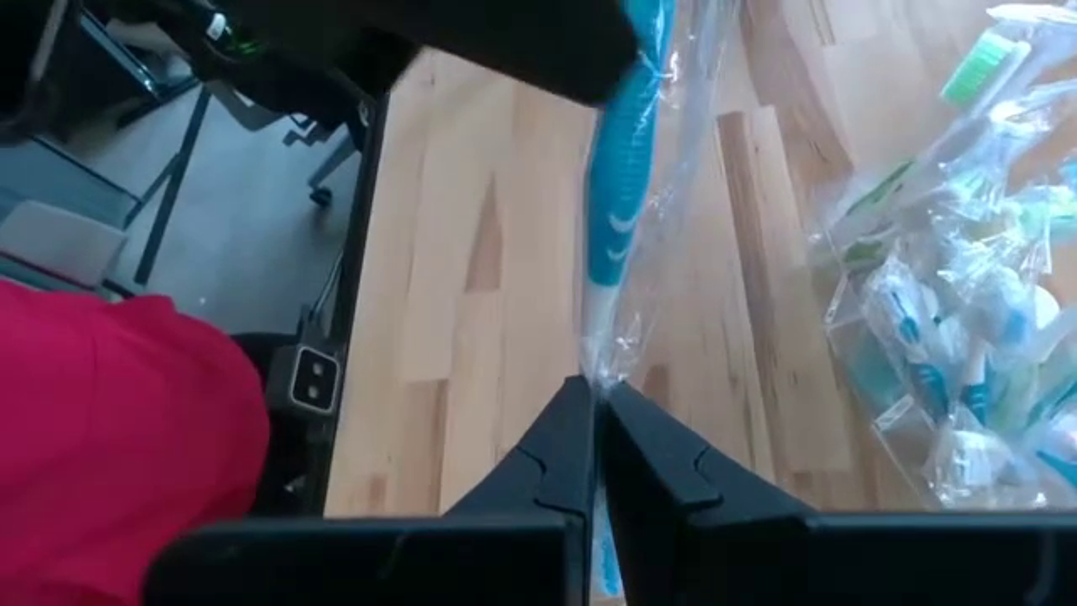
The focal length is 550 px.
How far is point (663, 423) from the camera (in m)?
0.08
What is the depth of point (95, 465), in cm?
46.3
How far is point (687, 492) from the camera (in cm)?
6.2
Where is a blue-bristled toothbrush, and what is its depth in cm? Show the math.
Location: (623, 148)
Edges: (588, 181), (646, 191)
Apparent size = √((646 − 588)² + (191 − 181)²) = 59 px
Physical size ≈ 1.0 cm
Depth = focal length × physical size / apparent size = 550 × 1.0 / 59 = 9.3 cm
